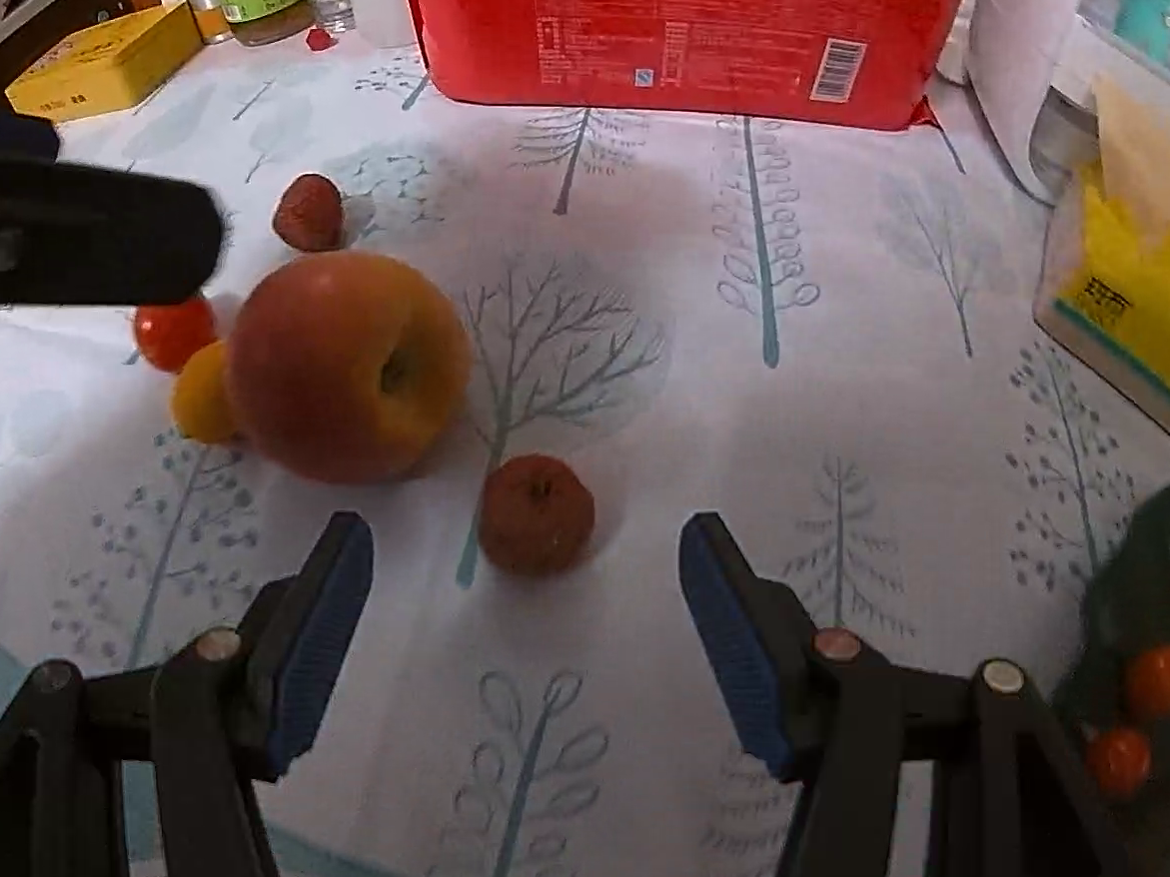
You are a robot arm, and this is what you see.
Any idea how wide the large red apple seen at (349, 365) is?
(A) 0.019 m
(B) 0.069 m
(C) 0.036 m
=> (B)
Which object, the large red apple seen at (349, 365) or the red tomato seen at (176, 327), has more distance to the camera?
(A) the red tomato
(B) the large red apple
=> (A)
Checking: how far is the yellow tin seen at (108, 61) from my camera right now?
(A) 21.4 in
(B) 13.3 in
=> (B)
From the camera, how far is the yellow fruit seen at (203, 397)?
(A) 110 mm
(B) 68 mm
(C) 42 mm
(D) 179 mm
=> (D)
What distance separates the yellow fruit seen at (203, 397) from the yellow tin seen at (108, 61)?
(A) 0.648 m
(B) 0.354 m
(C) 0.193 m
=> (B)
